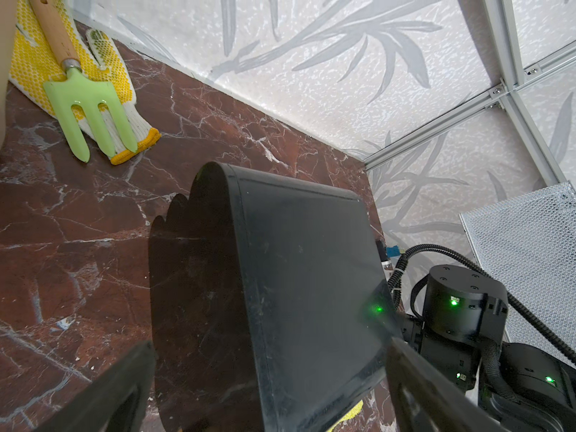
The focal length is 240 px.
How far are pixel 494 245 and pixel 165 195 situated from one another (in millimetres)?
756

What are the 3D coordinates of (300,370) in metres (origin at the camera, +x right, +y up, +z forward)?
(0.007, -0.091, 0.154)

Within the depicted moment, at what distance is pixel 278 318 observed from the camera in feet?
0.50

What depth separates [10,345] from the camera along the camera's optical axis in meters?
0.18

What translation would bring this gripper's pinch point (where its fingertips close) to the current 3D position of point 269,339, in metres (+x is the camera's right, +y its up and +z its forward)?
(-0.004, -0.019, 0.049)

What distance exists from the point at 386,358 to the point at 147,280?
0.27 metres

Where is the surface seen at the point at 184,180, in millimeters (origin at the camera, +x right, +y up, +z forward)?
(-152, 48, 341)

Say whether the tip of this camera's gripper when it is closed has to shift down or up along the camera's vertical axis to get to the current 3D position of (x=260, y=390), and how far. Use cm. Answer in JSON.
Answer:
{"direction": "down", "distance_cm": 3.8}

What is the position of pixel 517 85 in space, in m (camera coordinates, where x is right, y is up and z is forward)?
(0.545, 0.292, 0.626)

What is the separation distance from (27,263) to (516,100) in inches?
37.02

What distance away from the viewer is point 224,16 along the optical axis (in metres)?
0.38

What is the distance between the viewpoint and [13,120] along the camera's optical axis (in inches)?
8.81

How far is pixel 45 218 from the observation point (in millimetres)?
220

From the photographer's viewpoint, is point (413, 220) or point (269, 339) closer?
point (269, 339)

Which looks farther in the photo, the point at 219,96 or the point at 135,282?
the point at 219,96

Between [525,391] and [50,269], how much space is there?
1.517 ft

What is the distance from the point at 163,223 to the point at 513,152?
2.644 feet

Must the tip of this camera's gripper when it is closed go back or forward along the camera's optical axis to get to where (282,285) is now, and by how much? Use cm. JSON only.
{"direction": "forward", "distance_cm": 6.9}

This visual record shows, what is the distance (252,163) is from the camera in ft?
1.49

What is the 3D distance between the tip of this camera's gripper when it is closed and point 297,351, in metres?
0.07

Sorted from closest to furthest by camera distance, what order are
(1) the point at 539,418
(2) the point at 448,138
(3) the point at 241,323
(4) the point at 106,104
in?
(3) the point at 241,323 < (1) the point at 539,418 < (4) the point at 106,104 < (2) the point at 448,138

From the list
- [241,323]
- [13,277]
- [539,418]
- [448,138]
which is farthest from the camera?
[448,138]

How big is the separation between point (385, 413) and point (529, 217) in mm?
521

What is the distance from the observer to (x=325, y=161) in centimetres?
65.2

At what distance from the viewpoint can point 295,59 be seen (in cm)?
47.6

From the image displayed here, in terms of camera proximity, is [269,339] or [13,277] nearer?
[269,339]

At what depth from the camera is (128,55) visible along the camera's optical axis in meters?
0.34
